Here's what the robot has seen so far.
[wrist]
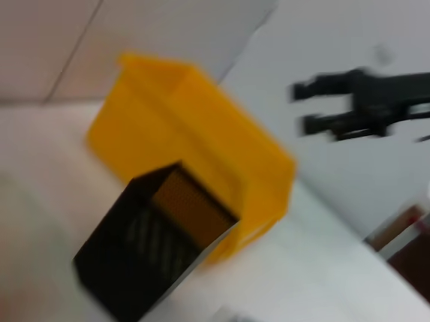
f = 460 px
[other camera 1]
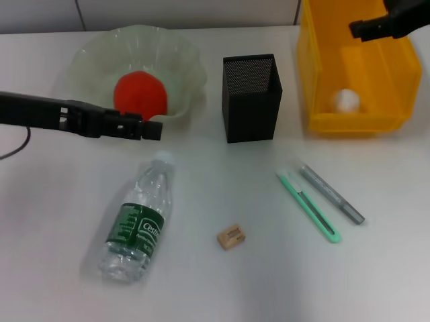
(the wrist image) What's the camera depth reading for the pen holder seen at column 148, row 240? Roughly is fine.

326 mm

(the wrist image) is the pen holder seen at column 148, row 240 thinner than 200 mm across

yes

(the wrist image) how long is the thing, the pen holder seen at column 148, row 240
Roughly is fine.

121 mm

